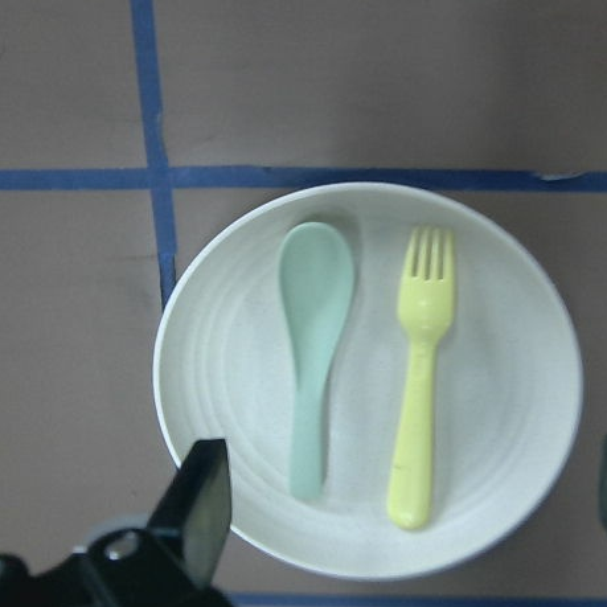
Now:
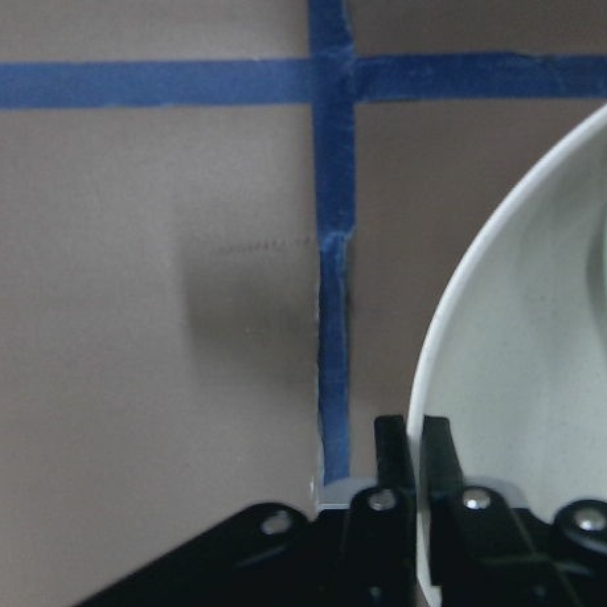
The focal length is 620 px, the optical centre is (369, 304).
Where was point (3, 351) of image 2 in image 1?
out of view
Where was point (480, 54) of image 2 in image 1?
[234, 166]
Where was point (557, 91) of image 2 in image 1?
[277, 184]
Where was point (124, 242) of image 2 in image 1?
[60, 255]
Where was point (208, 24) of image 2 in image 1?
[98, 151]
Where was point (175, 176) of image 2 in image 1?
[84, 223]
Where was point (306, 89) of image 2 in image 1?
[147, 182]
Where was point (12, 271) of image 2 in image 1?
[5, 267]
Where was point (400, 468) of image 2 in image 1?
on the gripper
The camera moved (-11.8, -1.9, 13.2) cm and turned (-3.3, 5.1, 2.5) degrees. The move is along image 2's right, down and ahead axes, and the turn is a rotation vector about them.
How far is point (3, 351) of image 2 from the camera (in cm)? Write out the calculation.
In image 1: out of view, so can't triangulate
Depth by eye ~ 16.0 cm
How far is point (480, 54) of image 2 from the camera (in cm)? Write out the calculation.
In image 1: (234, 166)
Lens distortion: small
With the camera's turn undone = (234, 166) rotated by (3.3, -5.1, -2.5) degrees = (165, 132)
Parallax in x = 165 - 480 = -315 px
Pixels from centre = 165 - 369 = -204 px
Depth = (focal length * move right - pixels from centre * move ahead) / parallax = (620 * (-11.8) - (-204) * 13.2) / (-315) = (-7316 - (-2692.8)) / (-315) = -4623.2 / (-315) = 14.7 cm
